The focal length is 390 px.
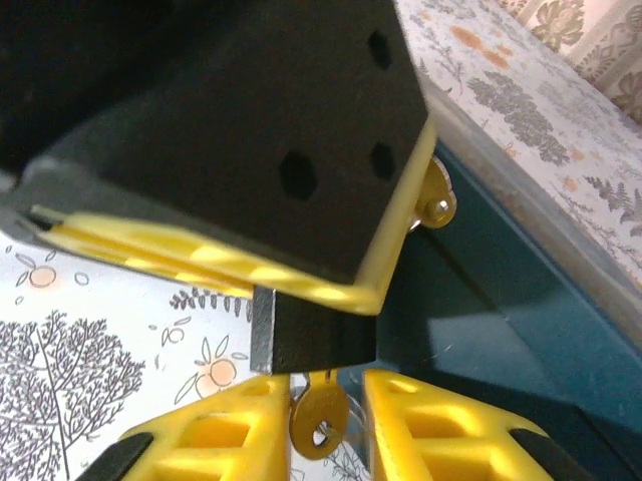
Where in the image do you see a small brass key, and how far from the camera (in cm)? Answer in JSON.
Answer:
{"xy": [319, 426], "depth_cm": 8.5}

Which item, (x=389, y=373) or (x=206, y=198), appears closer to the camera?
(x=206, y=198)

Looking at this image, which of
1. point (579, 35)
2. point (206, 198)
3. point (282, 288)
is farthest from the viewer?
point (579, 35)

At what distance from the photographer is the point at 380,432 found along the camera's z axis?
6.6 centimetres

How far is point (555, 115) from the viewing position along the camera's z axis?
0.403 m

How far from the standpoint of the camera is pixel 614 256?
11.75 inches

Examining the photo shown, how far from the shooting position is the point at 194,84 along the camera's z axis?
0.122 feet

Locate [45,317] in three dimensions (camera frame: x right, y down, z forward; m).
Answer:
(-0.106, 0.029, 0.148)

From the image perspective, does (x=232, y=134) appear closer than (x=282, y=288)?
Yes

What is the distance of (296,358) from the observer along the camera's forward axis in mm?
75

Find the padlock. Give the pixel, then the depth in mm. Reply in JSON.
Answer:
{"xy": [311, 336], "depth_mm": 77}

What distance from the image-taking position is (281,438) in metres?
0.071

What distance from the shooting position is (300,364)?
7.5 centimetres

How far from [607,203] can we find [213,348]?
352 mm

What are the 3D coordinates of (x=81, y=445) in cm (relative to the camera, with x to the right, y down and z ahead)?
(-8.2, 6.9, 13.1)

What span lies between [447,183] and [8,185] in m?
0.074

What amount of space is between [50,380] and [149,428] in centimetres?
10.0

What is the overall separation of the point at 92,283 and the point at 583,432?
170mm

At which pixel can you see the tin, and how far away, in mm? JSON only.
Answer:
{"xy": [502, 331], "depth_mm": 85}

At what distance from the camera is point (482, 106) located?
0.359 meters
